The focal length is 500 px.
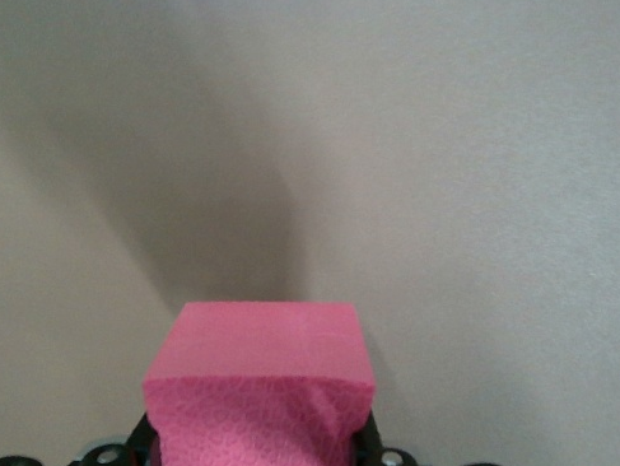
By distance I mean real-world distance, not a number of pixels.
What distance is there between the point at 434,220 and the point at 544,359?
0.08m

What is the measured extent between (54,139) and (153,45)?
68 mm

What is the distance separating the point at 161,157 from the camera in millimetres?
226

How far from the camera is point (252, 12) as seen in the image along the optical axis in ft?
0.66

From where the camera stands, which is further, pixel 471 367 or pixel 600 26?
pixel 471 367

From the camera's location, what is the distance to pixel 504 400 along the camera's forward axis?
0.24 meters

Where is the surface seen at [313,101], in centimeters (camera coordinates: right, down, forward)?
(0.1, -5.5, 20.9)

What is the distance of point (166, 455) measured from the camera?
5.08 inches

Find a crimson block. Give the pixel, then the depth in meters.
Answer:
[255,429], 0.128 meters

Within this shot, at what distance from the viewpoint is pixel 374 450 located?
12.1 centimetres

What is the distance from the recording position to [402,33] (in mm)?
197

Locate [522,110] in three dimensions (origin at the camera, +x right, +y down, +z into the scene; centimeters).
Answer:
(8.4, -4.9, 19.9)

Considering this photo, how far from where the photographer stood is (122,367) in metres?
0.26

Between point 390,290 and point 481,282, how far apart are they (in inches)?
1.60

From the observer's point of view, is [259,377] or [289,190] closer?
[259,377]

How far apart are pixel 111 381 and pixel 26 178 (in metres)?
0.12

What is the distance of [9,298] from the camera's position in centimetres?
26.0
